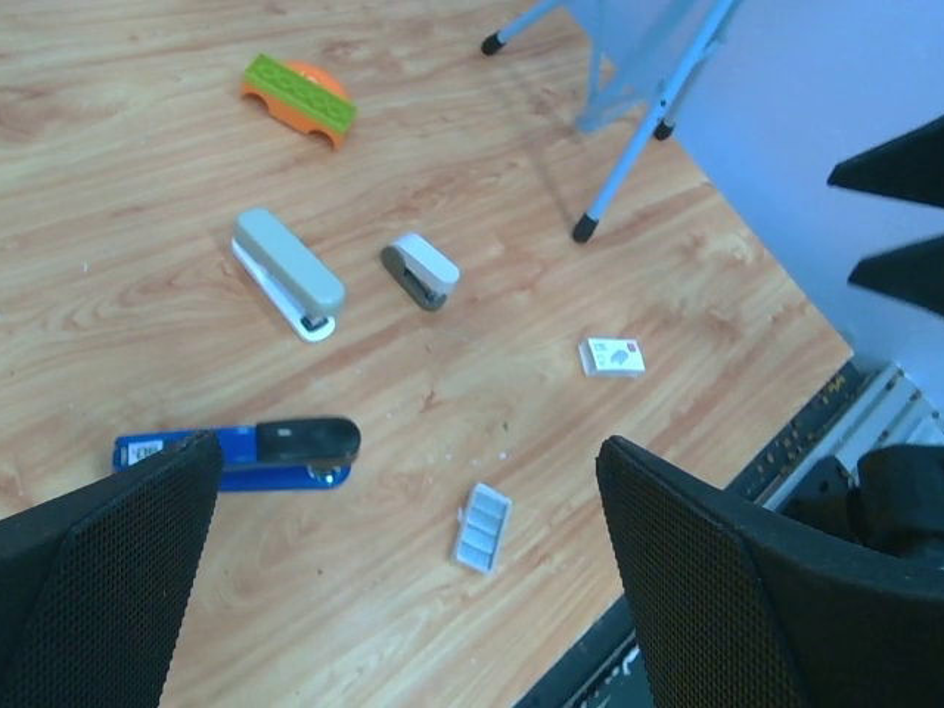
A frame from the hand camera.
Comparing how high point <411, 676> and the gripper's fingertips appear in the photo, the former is lower.
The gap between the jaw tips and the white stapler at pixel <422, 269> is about 371 millimetres.
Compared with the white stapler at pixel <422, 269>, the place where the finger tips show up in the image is lower.
